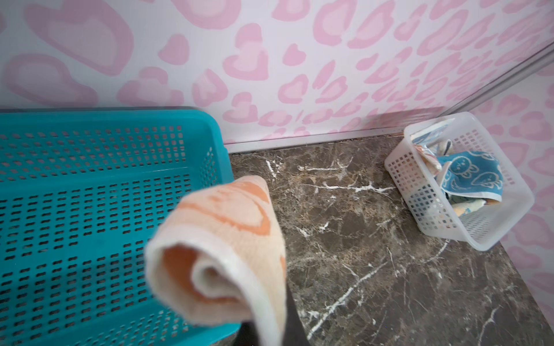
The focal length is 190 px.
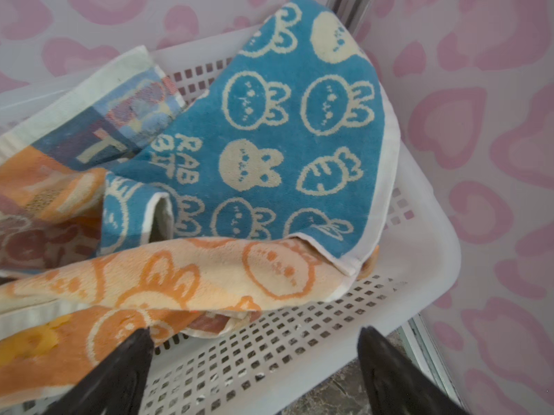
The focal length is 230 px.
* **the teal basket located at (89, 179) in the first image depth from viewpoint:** 29 cm
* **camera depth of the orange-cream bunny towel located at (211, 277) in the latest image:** 16 cm
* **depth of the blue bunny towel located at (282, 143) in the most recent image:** 24 cm
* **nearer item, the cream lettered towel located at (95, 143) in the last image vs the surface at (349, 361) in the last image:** the surface at (349, 361) in the last image
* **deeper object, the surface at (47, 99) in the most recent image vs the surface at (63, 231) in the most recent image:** the surface at (63, 231) in the most recent image
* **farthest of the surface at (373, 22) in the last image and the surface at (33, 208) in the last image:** the surface at (373, 22) in the last image
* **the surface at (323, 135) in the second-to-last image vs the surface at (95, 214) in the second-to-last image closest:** the surface at (95, 214) in the second-to-last image
